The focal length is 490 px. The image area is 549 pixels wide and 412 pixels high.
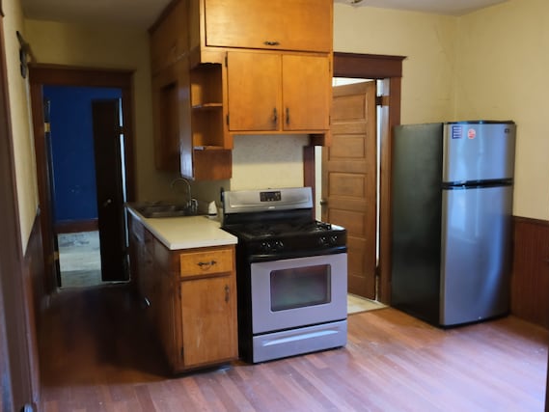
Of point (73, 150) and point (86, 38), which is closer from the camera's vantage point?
point (86, 38)

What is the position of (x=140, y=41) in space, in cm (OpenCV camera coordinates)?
(-121, -149, 441)

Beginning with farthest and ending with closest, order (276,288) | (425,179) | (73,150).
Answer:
(73,150) → (425,179) → (276,288)

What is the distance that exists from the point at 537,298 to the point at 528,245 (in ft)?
1.33

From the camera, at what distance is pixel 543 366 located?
3046mm

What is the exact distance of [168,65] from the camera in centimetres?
387

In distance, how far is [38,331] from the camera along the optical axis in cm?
349

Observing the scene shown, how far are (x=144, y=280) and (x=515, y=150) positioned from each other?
3066 millimetres

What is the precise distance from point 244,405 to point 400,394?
872 millimetres

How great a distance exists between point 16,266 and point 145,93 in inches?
112

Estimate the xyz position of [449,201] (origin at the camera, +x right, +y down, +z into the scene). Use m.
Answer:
(1.26, -0.03, 3.54)

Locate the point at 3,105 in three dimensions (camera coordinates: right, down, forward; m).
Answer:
(-1.06, -0.39, 1.92)

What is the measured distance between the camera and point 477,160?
3.58 m

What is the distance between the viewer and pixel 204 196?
399 cm

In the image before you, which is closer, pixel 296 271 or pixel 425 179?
pixel 296 271

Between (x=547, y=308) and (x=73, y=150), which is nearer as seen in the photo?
(x=547, y=308)

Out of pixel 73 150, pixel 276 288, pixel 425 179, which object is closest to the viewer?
pixel 276 288

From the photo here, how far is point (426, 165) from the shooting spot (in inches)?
146

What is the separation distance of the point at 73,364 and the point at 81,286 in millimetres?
1959

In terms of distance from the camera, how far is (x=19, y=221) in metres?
2.10

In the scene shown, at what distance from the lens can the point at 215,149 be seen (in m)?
3.25

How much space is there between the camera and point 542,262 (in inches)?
144

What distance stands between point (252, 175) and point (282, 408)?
1.63 m
